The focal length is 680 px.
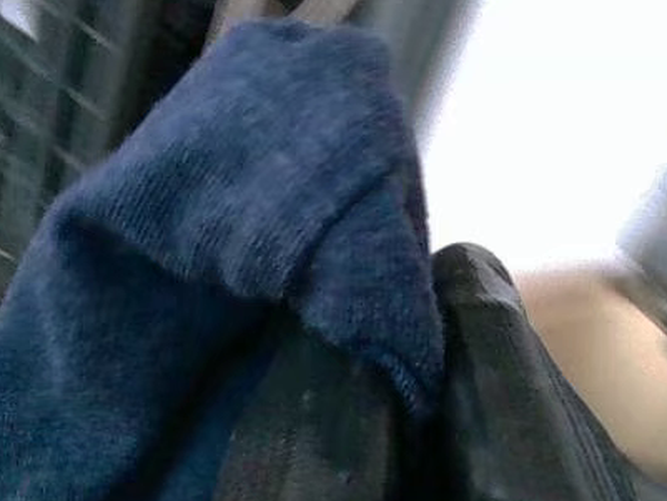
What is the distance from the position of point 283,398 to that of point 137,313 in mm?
24

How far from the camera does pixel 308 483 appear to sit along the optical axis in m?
0.056

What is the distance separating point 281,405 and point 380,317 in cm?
1.2

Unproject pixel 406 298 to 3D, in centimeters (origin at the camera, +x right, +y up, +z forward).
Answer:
(0.7, -0.5, 6.3)

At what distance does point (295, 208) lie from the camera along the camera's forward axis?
0.065m

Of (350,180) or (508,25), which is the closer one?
(350,180)

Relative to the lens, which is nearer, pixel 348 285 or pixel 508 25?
pixel 348 285

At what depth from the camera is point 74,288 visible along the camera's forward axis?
0.252 feet

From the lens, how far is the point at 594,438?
60mm

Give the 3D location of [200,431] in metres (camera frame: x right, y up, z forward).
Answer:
(-0.016, -0.022, 0.081)

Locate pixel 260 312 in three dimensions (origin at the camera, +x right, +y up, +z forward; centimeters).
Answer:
(-0.8, -0.7, 7.6)

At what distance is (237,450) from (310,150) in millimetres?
29

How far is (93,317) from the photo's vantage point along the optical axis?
7.7 centimetres

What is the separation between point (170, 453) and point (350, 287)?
0.035 metres

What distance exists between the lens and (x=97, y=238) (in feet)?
0.253

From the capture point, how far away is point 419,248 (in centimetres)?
6.8

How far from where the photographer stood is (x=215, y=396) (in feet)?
0.265

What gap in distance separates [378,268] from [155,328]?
2.9cm

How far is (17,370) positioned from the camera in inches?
3.18
